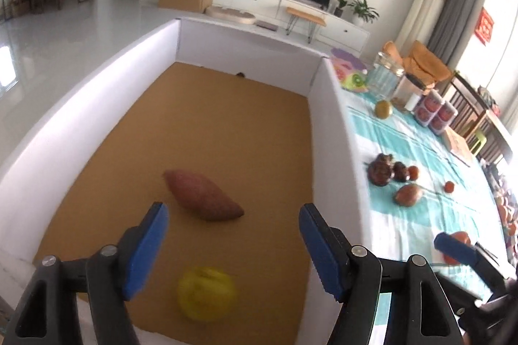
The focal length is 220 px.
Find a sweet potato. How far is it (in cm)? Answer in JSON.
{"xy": [203, 195], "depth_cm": 21.1}
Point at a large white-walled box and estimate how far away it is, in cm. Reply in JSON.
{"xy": [329, 139], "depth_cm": 26.7}
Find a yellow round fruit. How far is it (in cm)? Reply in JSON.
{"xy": [207, 293], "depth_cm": 14.3}
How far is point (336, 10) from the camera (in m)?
2.167
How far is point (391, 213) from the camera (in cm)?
27.9
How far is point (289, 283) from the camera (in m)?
0.190
